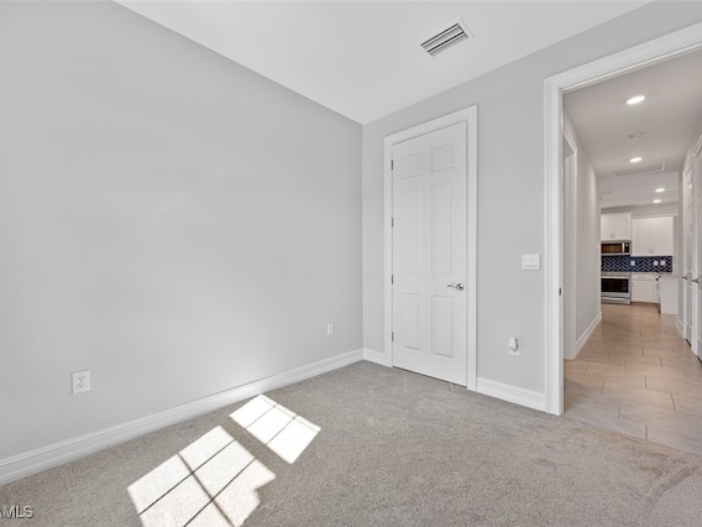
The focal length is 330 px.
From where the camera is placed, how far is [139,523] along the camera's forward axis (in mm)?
1383

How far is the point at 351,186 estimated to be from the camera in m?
3.66

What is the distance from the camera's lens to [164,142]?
222 cm

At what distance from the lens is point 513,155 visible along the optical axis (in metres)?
2.61

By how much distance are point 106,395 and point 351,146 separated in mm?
3105

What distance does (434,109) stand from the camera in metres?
3.12

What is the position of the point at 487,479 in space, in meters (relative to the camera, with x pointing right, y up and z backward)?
(0.70, -1.11, -1.69)

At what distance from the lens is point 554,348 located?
7.89 ft

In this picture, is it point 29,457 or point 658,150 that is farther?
point 658,150

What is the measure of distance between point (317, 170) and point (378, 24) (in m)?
1.37

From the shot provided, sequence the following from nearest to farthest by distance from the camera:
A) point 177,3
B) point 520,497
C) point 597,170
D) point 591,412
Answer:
point 520,497
point 177,3
point 591,412
point 597,170

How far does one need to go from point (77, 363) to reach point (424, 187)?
2.98m

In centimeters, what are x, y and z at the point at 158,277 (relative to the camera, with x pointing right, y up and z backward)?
(-131, -10, -218)

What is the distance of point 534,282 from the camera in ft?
8.25

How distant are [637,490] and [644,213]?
9.53 m

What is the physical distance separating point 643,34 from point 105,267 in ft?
11.9

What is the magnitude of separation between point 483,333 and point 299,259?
1773 mm

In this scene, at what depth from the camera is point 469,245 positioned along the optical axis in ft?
9.40

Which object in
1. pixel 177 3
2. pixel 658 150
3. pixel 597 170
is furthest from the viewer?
pixel 597 170

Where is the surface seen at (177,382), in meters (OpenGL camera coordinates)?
(-1.23, -0.84, -2.27)

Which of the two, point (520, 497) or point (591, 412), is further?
point (591, 412)

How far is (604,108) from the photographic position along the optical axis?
3378 millimetres

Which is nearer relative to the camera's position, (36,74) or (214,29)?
(36,74)
